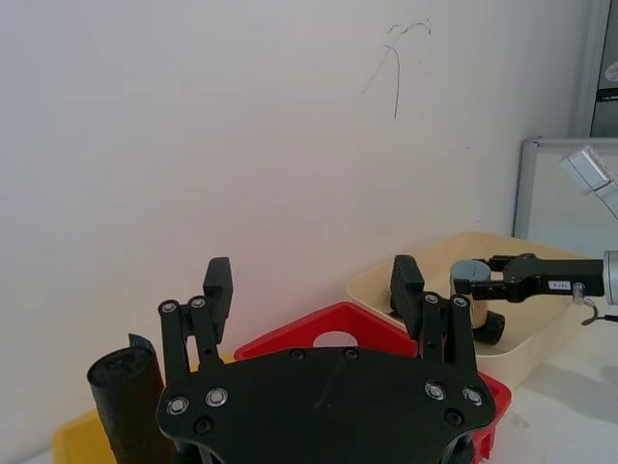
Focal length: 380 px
For the surface at (x=127, y=249) versus the surface at (x=343, y=32), the deeper object is the surface at (x=343, y=32).
A string stretched from the surface at (x=374, y=334) to the surface at (x=70, y=297) would measure 15.0 in.
The photo places the surface at (x=456, y=373) at a depth of 4.7 in.
Comparing the surface at (x=532, y=227) and the surface at (x=70, y=297), the more distant object is the surface at (x=532, y=227).
The surface at (x=374, y=334) is at a depth of 21.3 in.
The surface at (x=112, y=313) sits 16.4 in from the camera.
The distance of the surface at (x=532, y=227) from the surface at (x=112, y=313) is about 37.2 in.
